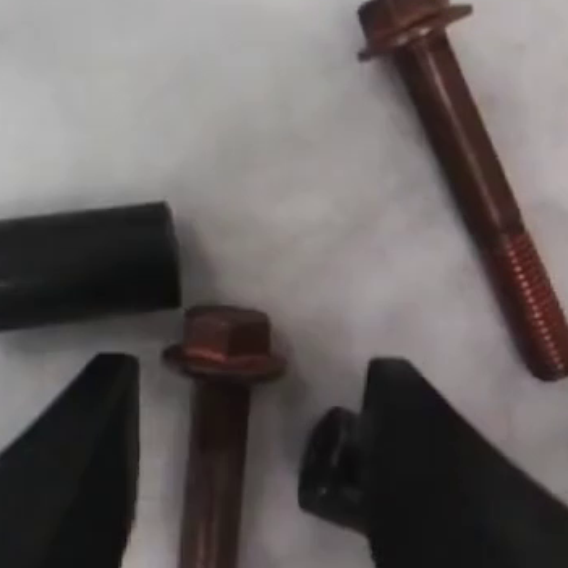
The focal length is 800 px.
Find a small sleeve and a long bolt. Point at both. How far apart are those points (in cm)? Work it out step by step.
Small sleeve: at (330, 470), depth ~ 13.3 cm
Long bolt: at (468, 172), depth ~ 14.0 cm
Gap in the image plane ~ 5.6 cm
Depth gap = 14.0 - 13.3 = 0.7 cm
Distance = sqrt(gap in the image plane**2 + depth gap**2) = sqrt(5.6**2 + 0.7**2) = 5.6 cm
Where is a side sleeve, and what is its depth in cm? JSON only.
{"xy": [62, 267], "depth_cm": 12.5}
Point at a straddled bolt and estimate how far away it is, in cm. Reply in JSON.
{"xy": [216, 462], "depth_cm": 13.3}
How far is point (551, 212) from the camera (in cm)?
15.2
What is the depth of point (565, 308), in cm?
15.1
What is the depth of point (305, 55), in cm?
14.6
